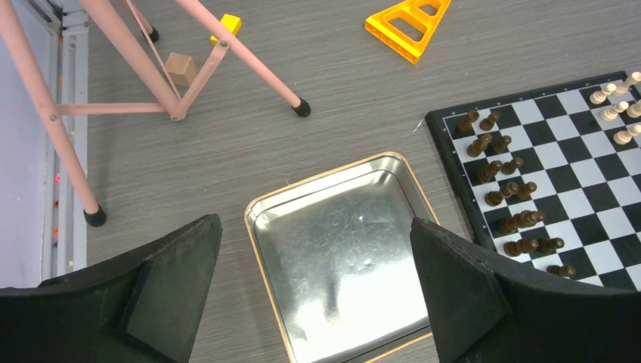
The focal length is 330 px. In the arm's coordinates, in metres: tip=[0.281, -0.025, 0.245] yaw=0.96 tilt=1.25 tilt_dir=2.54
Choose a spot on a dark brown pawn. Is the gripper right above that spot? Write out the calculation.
Dark brown pawn: pixel (463, 128)
Spot straight below the gripper: (319, 276)
Gap right in the picture ≈ 0.176 m
Gap up in the picture ≈ 0.174 m
Picture right, in the arm's axes = (cos(yaw), sin(yaw)) = (cos(0.96), sin(0.96)) = (0.574, 0.819)
Picture up, in the arm's axes = (-sin(yaw), cos(yaw)) = (-0.819, 0.574)
Move = gap right × picture right + gap up × picture up = 0.176 × (0.574, 0.819) + 0.174 × (-0.819, 0.574) = (-0.041, 0.244) m
New position = tip + move = (0.281, -0.025) + (-0.041, 0.244) = (0.240, 0.219) m
Distance to move = √((-0.041)² + 0.244²) = 0.247 m
Lined up (within 0.02 m)? 0.247 ≥ 0.02, so no
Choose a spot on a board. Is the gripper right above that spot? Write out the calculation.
Board: pixel (583, 169)
Spot straight below the gripper: (319, 276)
Gap right in the picture ≈ 0.319 m
Gap up in the picture ≈ 0.123 m
Picture right, in the arm's axes = (cos(yaw), sin(yaw)) = (cos(0.96), sin(0.96)) = (0.574, 0.819)
Picture up, in the arm's axes = (-sin(yaw), cos(yaw)) = (-0.819, 0.574)
Move = gap right × picture right + gap up × picture up = 0.319 × (0.574, 0.819) + 0.123 × (-0.819, 0.574) = (0.082, 0.332) m
New position = tip + move = (0.281, -0.025) + (0.082, 0.332) = (0.363, 0.307) m
Distance to move = √(0.082² + 0.332²) = 0.342 m
Lined up (within 0.02 m)? 0.342 ≥ 0.02, so no
